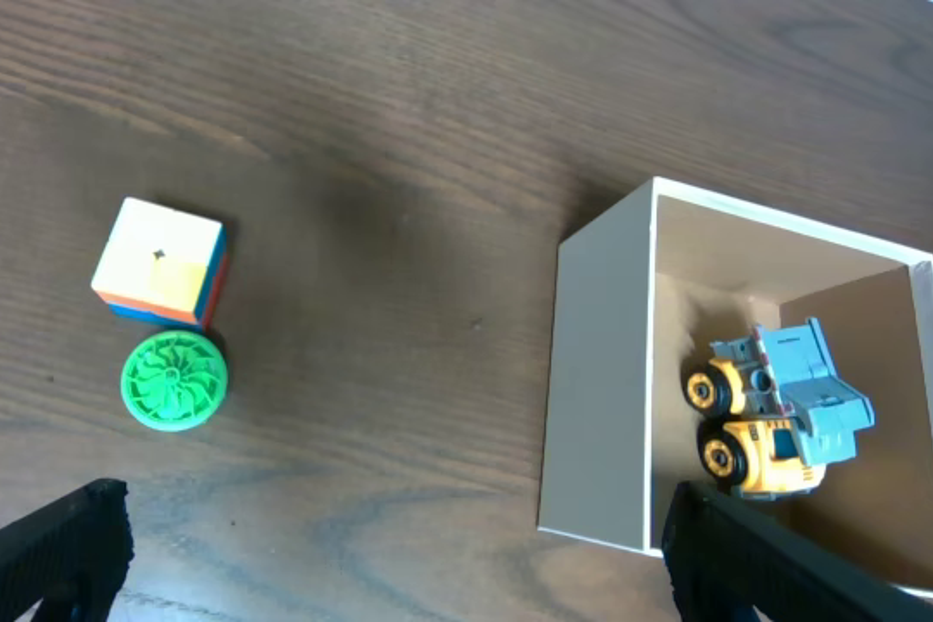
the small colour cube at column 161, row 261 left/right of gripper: left
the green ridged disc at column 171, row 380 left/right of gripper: left
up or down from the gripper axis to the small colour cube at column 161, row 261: down
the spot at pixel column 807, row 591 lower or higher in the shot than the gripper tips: lower
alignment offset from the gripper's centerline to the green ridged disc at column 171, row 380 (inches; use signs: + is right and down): (-4.3, 3.3)
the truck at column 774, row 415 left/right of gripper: right
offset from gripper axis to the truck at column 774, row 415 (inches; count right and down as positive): (8.8, 4.9)
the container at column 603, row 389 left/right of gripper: right
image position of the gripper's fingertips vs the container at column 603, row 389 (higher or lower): lower
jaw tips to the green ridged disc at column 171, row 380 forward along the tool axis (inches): 6.6
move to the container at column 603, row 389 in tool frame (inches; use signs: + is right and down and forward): (4.4, 3.7, 6.9)
